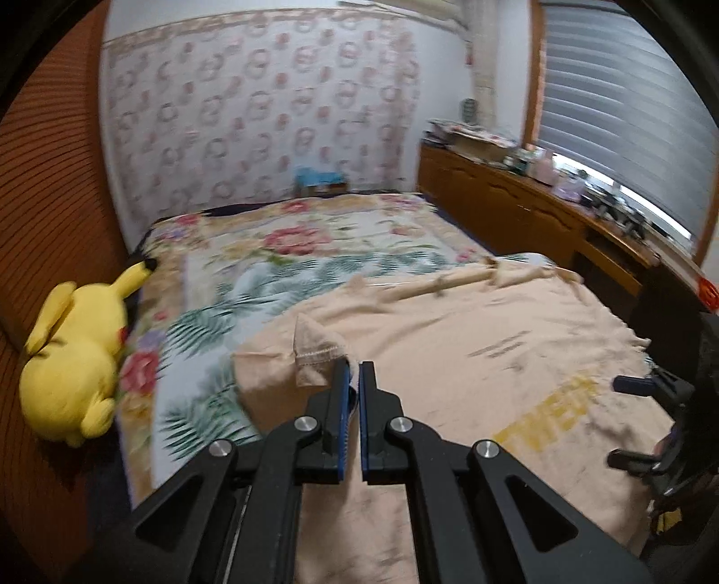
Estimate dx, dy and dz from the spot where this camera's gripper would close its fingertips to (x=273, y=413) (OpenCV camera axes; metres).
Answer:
(-0.066, 0.057, 0.070)

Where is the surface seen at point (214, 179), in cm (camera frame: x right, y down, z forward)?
(-99.8, -83.6, 161.8)

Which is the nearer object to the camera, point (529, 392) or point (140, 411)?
point (529, 392)

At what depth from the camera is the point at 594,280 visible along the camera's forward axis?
1044mm

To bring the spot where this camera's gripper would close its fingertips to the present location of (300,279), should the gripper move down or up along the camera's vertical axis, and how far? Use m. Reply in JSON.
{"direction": "up", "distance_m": 0.091}

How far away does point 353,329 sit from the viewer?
0.971 feet

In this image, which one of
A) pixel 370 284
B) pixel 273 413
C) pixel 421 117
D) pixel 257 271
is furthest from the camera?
pixel 421 117

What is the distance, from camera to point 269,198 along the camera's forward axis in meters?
1.88

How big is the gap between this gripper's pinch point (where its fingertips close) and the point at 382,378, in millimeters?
127

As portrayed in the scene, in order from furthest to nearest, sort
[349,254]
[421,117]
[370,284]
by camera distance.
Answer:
[421,117] > [349,254] > [370,284]

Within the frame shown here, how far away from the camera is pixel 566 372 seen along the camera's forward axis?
256mm

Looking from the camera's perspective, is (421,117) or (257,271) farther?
(421,117)

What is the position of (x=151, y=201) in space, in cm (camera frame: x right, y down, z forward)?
(-147.4, -69.5, 148.1)

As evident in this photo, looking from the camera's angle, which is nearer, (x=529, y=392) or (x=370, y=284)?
(x=529, y=392)

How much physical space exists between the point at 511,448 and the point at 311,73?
2130mm

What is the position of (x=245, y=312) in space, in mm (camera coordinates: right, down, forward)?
(-136, 17, 316)

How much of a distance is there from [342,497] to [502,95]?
2.44 metres

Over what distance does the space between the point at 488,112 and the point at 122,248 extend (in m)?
2.48

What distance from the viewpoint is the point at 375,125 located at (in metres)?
1.79

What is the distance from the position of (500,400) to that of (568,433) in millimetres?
90

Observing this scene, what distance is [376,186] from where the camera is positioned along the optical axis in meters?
2.11

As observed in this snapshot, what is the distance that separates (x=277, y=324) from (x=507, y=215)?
1.61 metres

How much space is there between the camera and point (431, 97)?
178.9cm

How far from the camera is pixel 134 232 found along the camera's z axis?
1.53 m

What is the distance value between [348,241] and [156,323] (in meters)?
0.73

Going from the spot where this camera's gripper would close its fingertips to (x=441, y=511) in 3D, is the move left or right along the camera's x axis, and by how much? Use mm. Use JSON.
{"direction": "right", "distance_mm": 19}

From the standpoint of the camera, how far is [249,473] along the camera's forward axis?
0.202 ft
